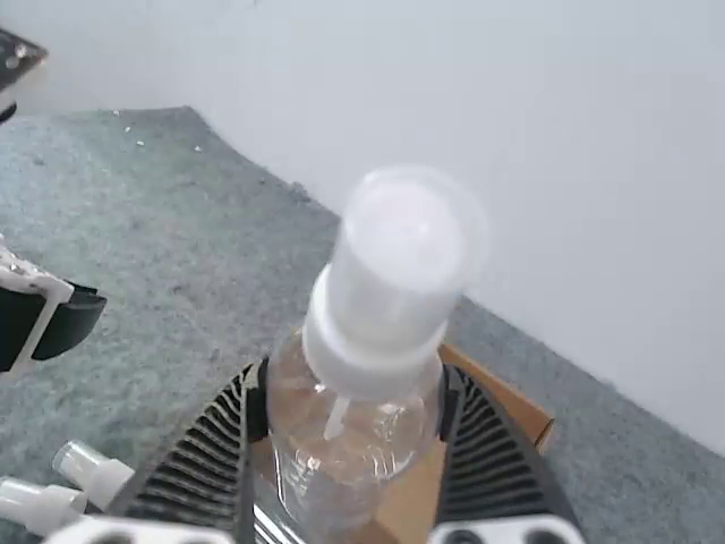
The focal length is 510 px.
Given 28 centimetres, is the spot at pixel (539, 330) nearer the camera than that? no
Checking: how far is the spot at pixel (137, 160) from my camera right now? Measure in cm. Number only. 61.4
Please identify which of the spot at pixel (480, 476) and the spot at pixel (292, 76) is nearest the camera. spot at pixel (480, 476)
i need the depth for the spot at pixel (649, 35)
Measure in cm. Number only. 42.9
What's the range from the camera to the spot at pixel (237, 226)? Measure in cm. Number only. 55.8
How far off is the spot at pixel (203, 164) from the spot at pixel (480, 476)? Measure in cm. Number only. 62.9
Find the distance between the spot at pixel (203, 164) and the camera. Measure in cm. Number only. 65.5
